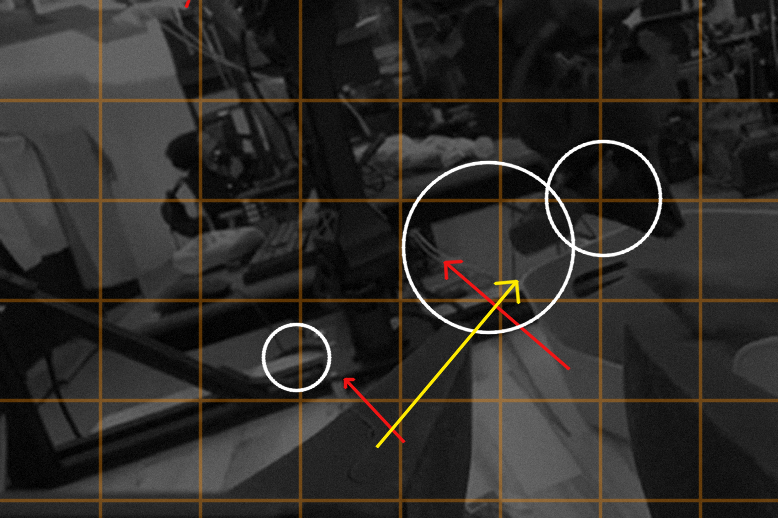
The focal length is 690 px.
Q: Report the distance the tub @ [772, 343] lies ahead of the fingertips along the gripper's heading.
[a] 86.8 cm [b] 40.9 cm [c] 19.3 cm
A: c
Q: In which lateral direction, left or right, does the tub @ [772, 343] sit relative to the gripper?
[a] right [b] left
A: a
